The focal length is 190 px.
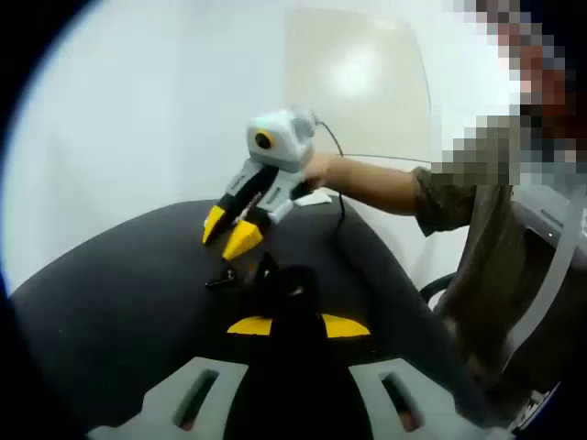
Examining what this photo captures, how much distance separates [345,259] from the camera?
21.2cm

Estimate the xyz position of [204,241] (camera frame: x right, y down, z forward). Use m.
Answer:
(-0.115, 0.018, 0.215)

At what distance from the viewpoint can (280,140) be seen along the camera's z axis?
0.624 feet

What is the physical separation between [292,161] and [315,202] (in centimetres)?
32.4

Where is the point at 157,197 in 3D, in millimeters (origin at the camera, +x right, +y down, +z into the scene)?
(-555, -115, 598)

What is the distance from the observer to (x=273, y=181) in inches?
8.95

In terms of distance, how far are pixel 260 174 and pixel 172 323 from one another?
19.6 centimetres

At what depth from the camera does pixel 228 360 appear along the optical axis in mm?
61

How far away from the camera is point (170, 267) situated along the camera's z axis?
190mm

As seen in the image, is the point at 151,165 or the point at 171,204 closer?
the point at 151,165

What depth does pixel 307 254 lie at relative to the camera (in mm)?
226

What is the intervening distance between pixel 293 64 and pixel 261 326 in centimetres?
77.5

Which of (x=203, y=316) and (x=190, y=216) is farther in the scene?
(x=190, y=216)

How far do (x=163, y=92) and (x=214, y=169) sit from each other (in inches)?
16.67

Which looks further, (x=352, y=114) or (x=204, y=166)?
(x=204, y=166)

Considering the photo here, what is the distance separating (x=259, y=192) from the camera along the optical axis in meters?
0.259

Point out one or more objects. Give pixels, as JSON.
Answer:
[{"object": "person", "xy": [514, 239]}, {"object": "dark round tabletop", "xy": [119, 283]}]

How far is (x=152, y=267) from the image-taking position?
186 mm
